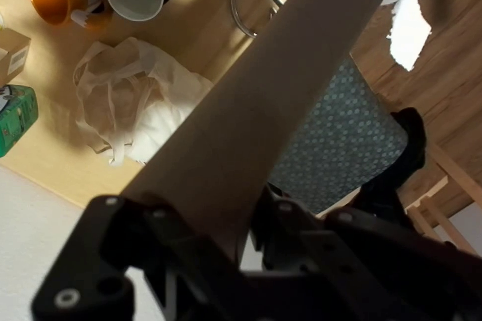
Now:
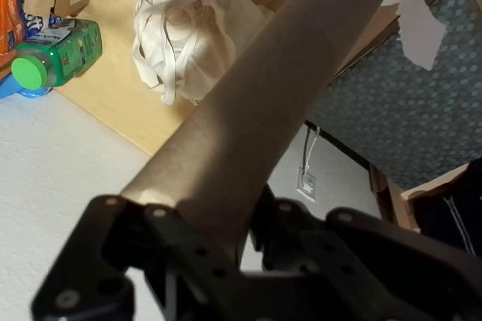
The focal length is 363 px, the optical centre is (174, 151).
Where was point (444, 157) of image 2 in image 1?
[343, 183]
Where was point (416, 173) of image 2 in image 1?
[323, 199]
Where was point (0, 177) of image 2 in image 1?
out of view
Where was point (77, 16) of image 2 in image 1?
[9, 82]
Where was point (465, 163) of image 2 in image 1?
[358, 186]
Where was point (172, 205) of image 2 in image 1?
moved
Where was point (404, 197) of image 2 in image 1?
hidden
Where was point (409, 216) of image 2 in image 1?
hidden
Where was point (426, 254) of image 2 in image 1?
on the gripper
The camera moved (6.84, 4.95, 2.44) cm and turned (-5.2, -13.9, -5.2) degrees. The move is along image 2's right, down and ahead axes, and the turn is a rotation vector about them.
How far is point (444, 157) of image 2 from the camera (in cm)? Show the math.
In image 1: (343, 183)
Lens distortion: small
Without the rotation = (343, 183) rotated by (5.2, 13.9, 5.2) degrees = (462, 174)
Parallax in x = 462 - 444 = 18 px
Pixels from centre = 462 - 174 = 288 px
Depth = (focal length · move right - pixels from centre · move ahead) / parallax = (363 · 6.84 - 288 · 2.44) / 18 = (2482.92 - 702.72) / 18 = 1780.2 / 18 = 98.9 cm
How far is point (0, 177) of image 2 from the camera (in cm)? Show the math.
In image 1: out of view, so can't triangulate
Estimated depth ≈ 70.2 cm
